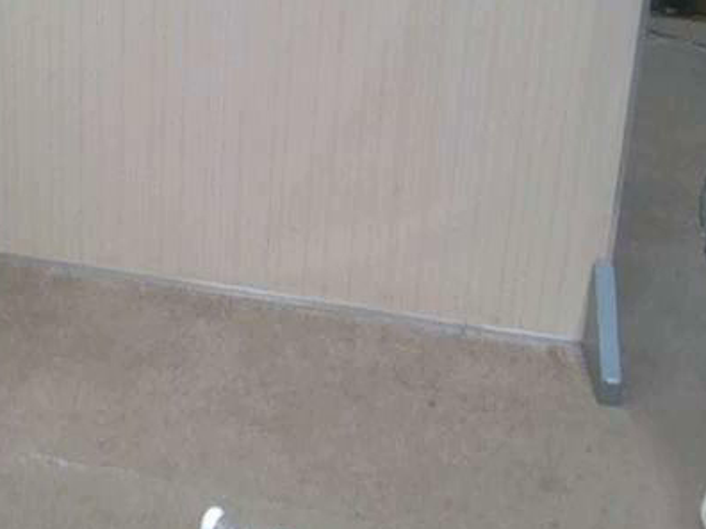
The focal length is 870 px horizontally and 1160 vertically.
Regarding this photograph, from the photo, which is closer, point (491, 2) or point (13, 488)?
point (13, 488)

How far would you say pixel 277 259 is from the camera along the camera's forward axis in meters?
1.30

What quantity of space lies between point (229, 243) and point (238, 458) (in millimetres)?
359

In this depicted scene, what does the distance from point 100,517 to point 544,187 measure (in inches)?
27.64

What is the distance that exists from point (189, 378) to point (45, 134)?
15.25 inches

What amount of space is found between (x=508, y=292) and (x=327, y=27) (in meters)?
0.40

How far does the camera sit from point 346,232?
1.28 meters

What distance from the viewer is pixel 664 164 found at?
2.07 metres

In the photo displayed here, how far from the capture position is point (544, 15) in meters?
1.19

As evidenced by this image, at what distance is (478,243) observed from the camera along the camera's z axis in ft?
4.21

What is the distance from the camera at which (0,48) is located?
122.4cm

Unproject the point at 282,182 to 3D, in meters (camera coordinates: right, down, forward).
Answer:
(-0.107, -0.090, 1.266)

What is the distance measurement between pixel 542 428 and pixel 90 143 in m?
0.71

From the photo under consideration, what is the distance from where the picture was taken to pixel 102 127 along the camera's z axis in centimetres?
125.3

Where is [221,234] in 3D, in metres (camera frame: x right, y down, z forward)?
(-0.201, -0.034, 1.294)

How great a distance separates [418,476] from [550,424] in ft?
0.71

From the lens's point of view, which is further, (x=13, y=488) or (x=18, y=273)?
(x=18, y=273)

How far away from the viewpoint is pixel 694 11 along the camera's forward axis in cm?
380.5

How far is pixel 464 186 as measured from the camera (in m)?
1.26

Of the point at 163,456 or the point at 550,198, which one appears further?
the point at 550,198

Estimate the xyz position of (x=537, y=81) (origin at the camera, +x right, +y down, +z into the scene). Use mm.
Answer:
(250, -190, 1210)
